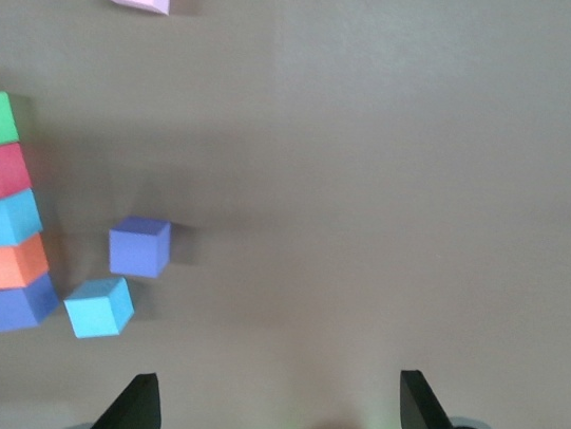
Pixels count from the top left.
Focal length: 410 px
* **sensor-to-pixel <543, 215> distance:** 0.57 m.
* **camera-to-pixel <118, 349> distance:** 0.65 m.
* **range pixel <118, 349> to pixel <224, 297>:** 0.20 m.
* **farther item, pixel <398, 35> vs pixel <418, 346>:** Pixel <418, 346>.
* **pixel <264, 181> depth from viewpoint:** 0.57 m.
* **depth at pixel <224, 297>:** 0.62 m.
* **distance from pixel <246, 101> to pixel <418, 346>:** 0.46 m.
